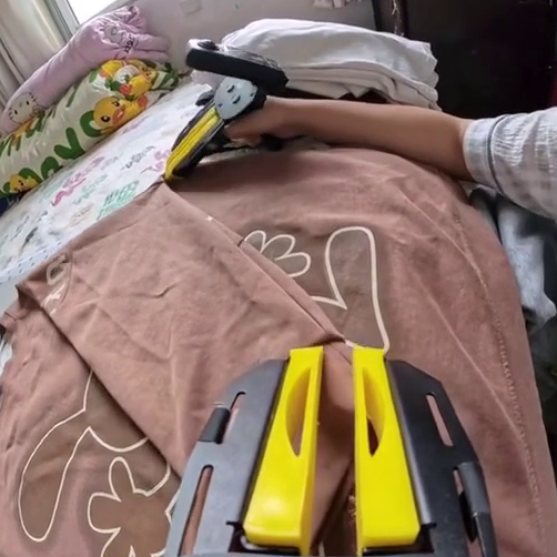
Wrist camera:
The depth of the spot at 91,452 is 10.3 inches.
From the viewpoint of this photo, the spot at 202,205 is 18.2 inches away.
The estimated depth of the spot at 499,318 from the camera is 8.8 inches.
